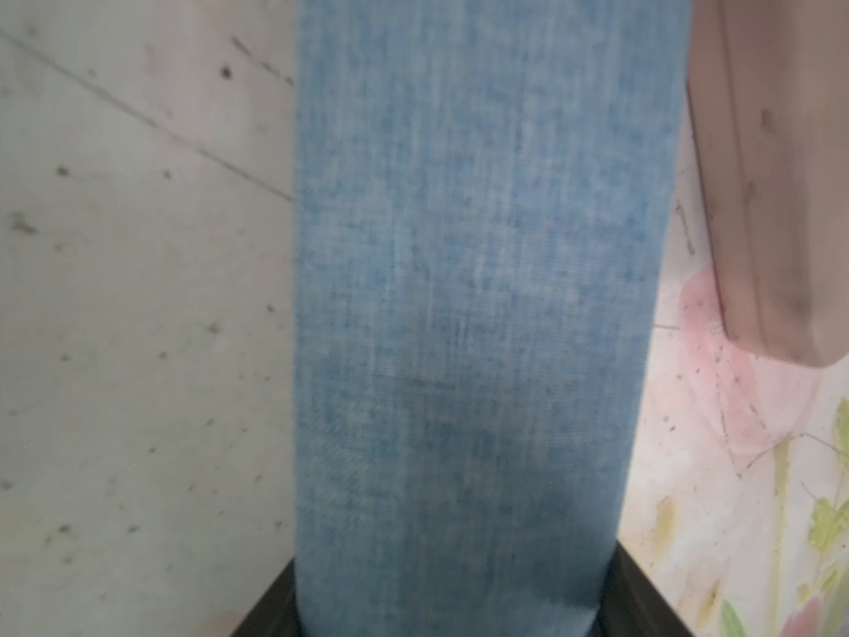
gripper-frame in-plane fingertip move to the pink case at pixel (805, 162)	right: 3.5 inches, up: 3.0 inches
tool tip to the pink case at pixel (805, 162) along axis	1.8 inches
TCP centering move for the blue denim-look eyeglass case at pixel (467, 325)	right: 0.1 inches, up: 2.5 inches
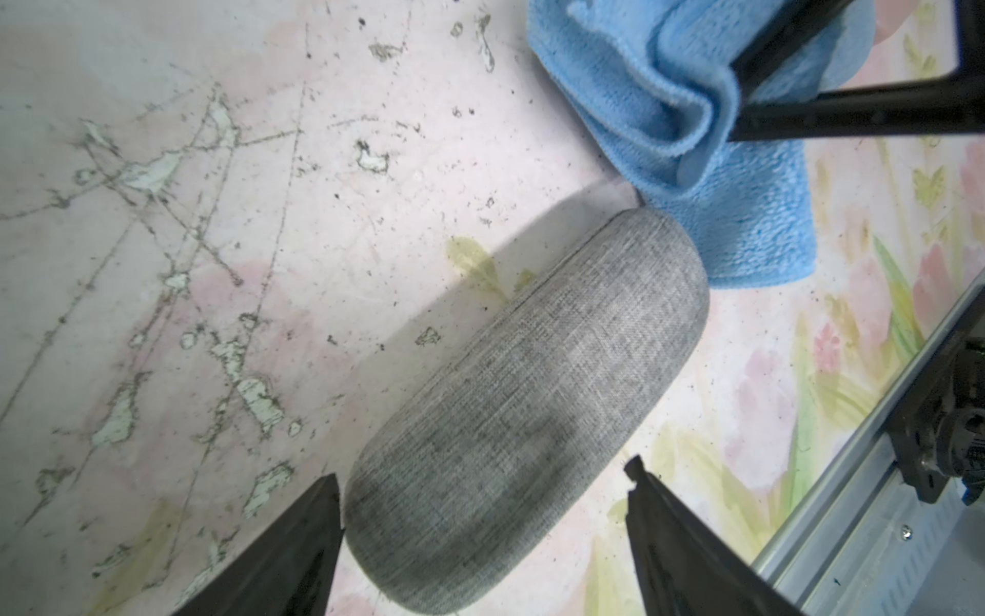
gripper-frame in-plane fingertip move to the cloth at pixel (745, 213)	right: 3.9 inches, up: 2.2 inches
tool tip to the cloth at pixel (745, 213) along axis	2.8 inches
